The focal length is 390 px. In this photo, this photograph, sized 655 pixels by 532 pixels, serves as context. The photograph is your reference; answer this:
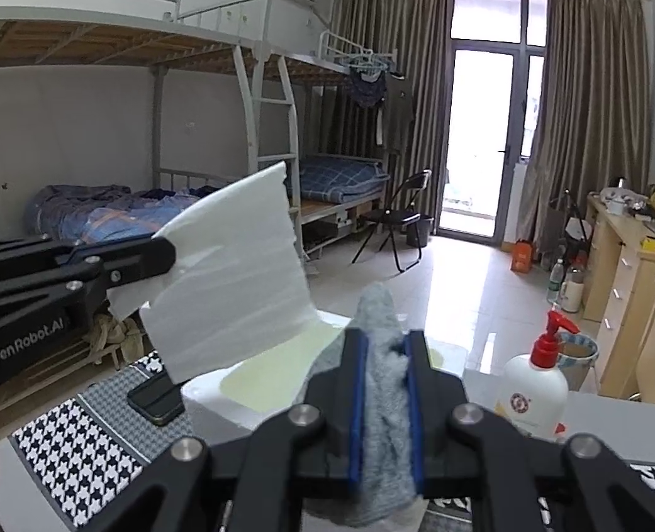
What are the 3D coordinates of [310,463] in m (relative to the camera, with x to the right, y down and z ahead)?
(-0.005, 0.041, 0.073)

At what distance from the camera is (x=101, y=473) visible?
0.331 metres

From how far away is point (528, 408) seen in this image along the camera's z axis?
319 mm

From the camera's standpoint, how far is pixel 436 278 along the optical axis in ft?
9.194

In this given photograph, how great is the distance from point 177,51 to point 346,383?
2.338 metres

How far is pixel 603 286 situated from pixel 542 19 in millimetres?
2661

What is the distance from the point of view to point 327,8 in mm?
3593

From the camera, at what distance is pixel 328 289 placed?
2.566 m

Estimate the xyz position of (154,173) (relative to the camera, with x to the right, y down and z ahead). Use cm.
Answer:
(-125.6, -62.9, 251.3)

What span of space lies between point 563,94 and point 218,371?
11.900 feet

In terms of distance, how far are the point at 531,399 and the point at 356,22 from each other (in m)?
4.214

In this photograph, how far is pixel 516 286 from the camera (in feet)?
8.762

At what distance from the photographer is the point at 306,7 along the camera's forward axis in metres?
3.348

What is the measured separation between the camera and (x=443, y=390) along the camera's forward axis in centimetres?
9.1

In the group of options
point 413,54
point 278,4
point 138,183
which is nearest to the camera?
point 138,183

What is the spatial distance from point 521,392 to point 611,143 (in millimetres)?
3453

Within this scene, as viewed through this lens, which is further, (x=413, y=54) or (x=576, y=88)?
(x=413, y=54)

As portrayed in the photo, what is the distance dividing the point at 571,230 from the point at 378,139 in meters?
1.858

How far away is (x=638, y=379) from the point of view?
898mm

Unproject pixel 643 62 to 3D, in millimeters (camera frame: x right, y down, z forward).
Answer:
(2757, -1809, 2197)

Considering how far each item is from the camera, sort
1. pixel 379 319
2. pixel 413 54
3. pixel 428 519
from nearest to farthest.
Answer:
pixel 379 319, pixel 428 519, pixel 413 54

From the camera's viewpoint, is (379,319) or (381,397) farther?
(379,319)

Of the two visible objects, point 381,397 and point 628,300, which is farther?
point 628,300
